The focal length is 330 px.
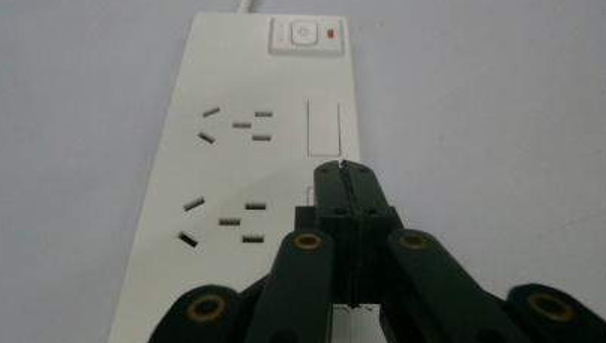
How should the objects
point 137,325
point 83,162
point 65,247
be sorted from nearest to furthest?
point 137,325, point 65,247, point 83,162

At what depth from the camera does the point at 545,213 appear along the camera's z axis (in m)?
0.149

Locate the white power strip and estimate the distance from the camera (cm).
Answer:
(237, 162), 13.2 cm

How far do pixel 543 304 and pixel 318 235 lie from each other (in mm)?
44

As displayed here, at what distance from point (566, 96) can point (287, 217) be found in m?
0.180

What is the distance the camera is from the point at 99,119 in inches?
6.71

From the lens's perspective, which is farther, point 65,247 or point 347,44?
point 347,44

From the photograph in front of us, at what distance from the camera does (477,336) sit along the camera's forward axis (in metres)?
0.048

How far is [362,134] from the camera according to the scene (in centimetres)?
16.9

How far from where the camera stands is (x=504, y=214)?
148 millimetres

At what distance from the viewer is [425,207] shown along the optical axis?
14.9 cm

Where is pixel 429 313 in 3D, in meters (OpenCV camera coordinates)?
(0.021, 0.023, 0.053)

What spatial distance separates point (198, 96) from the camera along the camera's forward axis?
0.484ft

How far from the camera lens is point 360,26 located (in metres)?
0.210

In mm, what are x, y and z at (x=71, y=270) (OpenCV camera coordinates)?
(-95, 41, 133)

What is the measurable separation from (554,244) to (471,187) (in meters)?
0.041

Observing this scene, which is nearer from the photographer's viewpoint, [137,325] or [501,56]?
[137,325]
